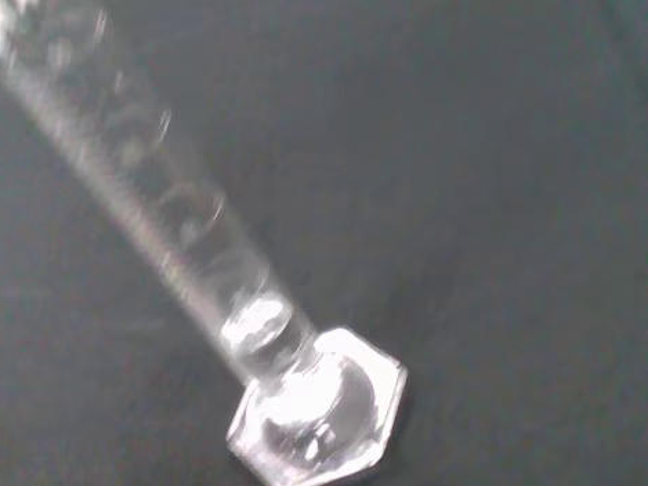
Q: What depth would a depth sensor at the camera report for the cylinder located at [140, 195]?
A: 20.3 cm
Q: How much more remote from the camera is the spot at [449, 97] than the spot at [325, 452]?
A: 10.9 cm
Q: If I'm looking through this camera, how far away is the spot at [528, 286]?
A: 28.8 cm
